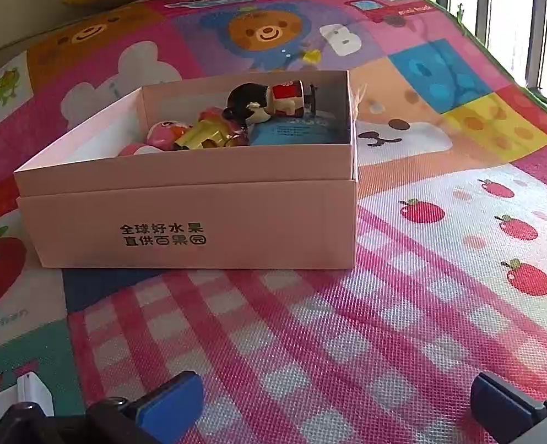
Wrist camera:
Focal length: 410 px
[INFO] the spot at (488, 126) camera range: 397 millimetres
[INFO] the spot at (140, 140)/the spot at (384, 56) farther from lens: the spot at (384, 56)
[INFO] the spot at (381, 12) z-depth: 471 millimetres
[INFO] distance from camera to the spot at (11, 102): 442 millimetres
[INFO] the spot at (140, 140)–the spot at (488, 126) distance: 357 millimetres
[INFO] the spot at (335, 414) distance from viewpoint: 136 millimetres
